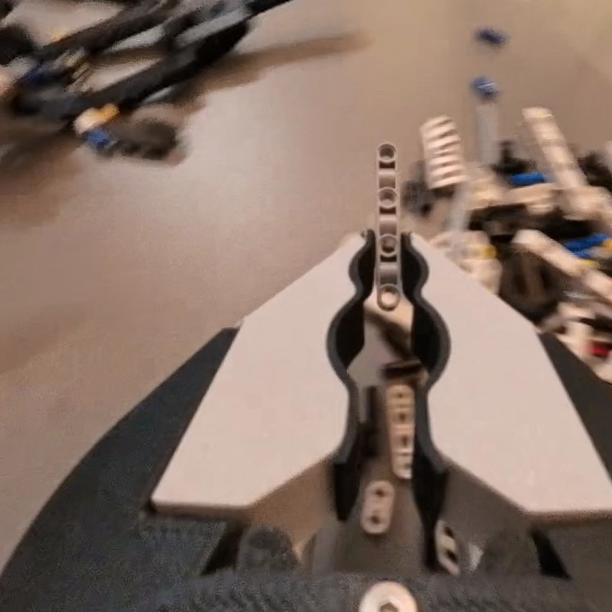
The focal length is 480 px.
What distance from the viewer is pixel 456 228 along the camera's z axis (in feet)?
0.626

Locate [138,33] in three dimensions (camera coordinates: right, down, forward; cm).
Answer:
(-7.6, -13.1, 24.2)

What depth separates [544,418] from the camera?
72 millimetres

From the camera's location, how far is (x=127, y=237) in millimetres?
201

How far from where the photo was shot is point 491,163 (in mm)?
213

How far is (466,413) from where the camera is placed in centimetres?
7.5

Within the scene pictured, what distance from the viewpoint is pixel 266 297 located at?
192 millimetres

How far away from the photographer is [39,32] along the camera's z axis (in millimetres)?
241

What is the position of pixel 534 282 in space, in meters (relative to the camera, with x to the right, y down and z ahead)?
(0.093, -0.010, 0.179)

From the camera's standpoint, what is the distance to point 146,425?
0.082 m

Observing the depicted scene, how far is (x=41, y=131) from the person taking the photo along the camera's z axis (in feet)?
0.720
